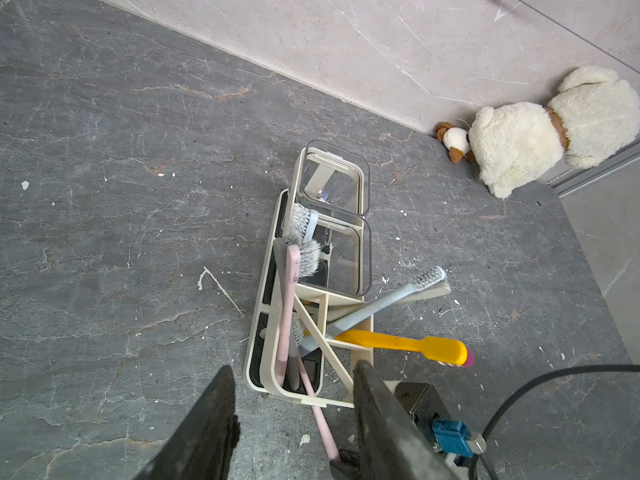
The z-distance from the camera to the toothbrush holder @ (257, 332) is 0.281 m.
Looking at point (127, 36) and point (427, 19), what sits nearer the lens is point (127, 36).
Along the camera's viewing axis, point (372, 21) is 0.445 m out.
